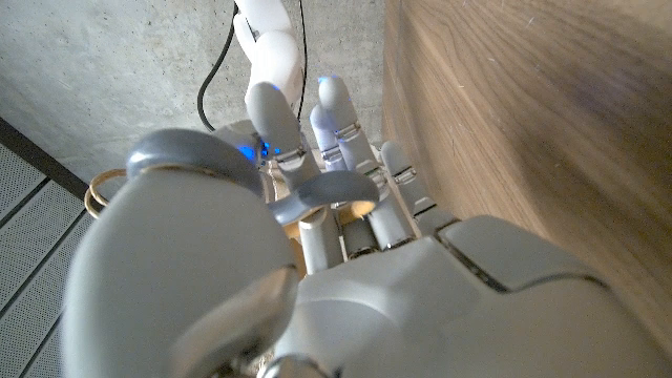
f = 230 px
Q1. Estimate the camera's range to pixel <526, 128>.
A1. 17.3 centimetres

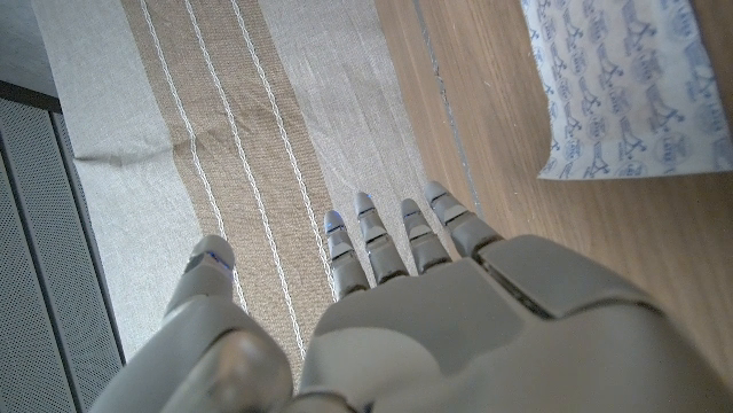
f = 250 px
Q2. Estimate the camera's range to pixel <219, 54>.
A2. 61.0 centimetres

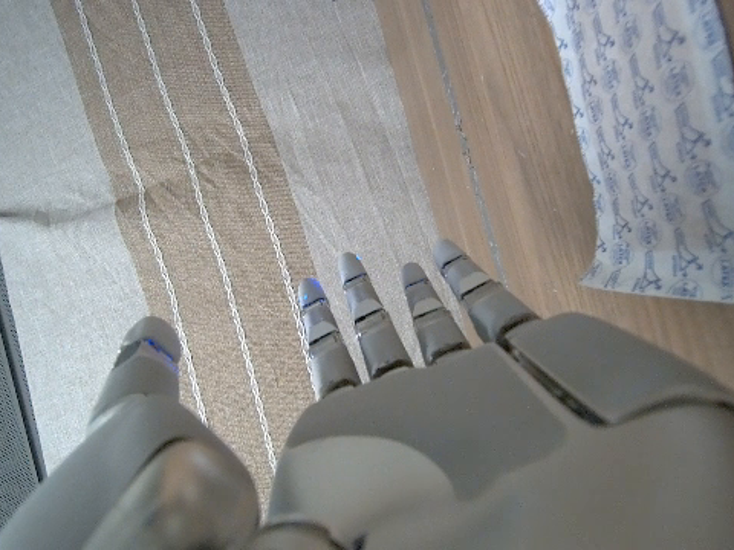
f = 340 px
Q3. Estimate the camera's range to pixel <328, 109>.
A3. 60.3 centimetres

